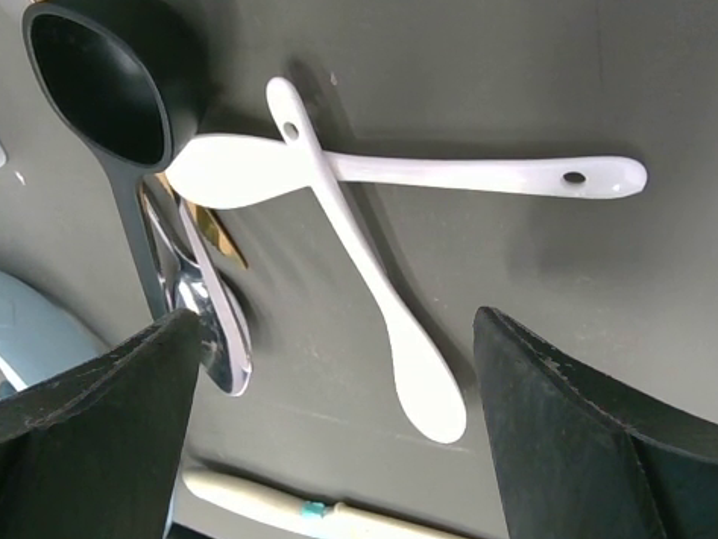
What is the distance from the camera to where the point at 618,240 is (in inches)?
5.49

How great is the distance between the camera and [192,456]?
352 millimetres

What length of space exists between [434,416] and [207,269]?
93 mm

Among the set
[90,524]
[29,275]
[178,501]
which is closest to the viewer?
[90,524]

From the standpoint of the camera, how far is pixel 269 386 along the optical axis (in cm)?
26.0

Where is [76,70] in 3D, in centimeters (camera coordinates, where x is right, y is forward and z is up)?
(-7.6, 15.4, 5.3)

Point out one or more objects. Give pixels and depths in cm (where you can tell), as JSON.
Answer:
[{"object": "black scoop spoon", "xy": [100, 66], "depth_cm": 15.5}, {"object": "silver spoon", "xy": [207, 321]}]

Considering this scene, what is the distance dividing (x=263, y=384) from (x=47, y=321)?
0.399 feet

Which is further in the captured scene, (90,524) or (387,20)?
(387,20)

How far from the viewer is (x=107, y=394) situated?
91 mm

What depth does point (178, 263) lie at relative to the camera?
8.76 inches

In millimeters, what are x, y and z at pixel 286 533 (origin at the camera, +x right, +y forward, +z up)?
(-44, 363, -158)

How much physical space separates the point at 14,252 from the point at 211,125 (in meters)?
0.18

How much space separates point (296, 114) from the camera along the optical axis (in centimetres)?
14.6

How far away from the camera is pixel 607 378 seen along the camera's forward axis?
0.10 m

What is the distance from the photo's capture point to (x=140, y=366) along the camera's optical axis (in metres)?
0.10

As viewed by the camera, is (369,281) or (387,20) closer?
(387,20)

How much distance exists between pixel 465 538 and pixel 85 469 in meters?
0.22
